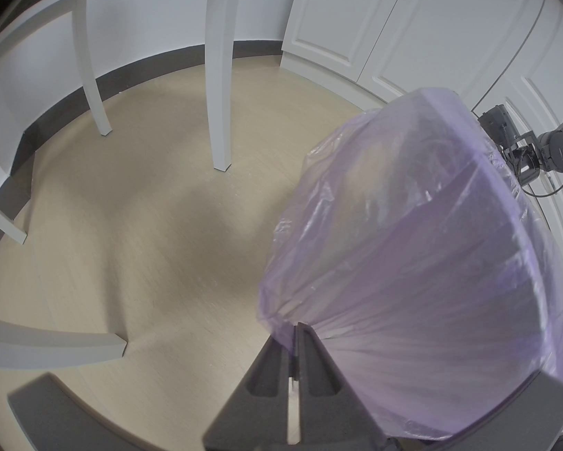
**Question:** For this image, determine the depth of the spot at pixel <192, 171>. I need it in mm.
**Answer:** About 305 mm from the camera.

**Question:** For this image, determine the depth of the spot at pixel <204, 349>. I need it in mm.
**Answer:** About 183 mm from the camera.

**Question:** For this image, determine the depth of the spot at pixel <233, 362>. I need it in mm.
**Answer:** About 183 mm from the camera.

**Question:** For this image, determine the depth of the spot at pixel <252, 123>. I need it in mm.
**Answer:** About 412 mm from the camera.

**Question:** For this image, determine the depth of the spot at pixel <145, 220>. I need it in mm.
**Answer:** About 244 mm from the camera.

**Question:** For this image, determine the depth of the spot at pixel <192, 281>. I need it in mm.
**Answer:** About 220 mm from the camera.

